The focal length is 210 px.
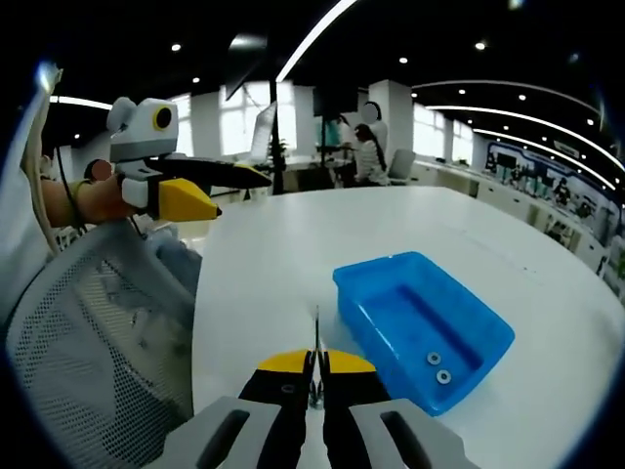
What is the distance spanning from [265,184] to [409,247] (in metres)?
0.284

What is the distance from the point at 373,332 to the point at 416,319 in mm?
87

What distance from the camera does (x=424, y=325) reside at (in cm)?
19.6

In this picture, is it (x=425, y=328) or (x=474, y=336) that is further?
(x=425, y=328)

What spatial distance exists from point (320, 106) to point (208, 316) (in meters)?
1.977

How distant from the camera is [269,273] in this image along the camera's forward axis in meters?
0.298

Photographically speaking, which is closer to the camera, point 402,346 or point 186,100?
point 402,346

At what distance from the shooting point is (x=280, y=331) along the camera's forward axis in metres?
0.204

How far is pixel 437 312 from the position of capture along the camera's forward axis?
20.1 cm

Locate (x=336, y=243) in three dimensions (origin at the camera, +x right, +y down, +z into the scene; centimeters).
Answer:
(3.9, -1.2, 37.6)

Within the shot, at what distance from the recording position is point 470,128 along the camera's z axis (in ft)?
13.811

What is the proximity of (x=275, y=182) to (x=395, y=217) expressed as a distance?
0.594 metres

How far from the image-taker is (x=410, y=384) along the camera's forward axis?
107 mm

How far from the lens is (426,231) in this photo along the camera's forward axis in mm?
428

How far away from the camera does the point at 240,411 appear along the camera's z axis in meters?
0.047

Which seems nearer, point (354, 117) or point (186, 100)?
point (186, 100)

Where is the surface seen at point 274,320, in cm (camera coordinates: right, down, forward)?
(-4.5, 7.9, 21.8)
